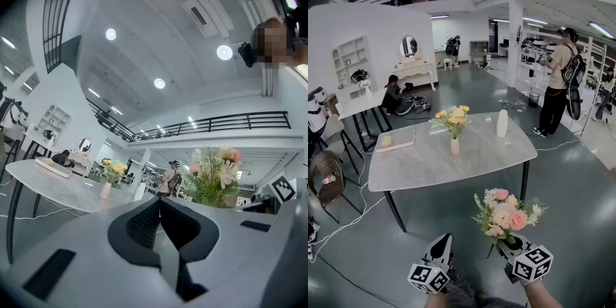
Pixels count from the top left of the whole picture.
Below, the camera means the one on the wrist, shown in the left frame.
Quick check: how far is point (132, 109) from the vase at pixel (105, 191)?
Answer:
6.91 meters.
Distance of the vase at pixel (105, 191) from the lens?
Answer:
0.52 meters.
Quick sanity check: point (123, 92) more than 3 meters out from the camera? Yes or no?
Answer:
Yes.
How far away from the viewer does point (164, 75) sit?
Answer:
3.52 meters.
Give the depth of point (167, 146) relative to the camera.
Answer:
3.23 meters.
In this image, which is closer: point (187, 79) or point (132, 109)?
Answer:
Point (187, 79).
